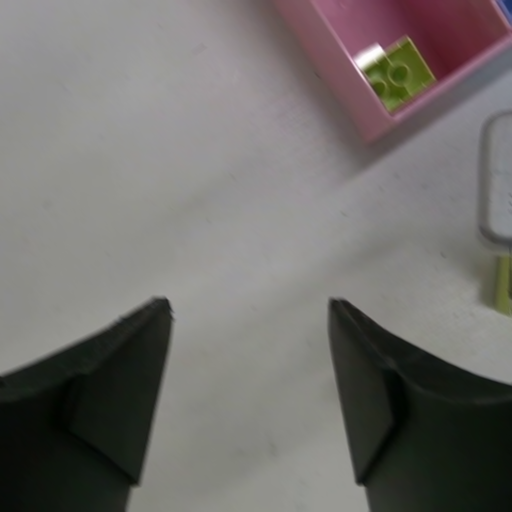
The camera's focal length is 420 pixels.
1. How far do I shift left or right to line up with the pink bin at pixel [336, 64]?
Right 47 millimeters
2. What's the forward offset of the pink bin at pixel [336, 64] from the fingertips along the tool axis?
Approx. 149 millimeters
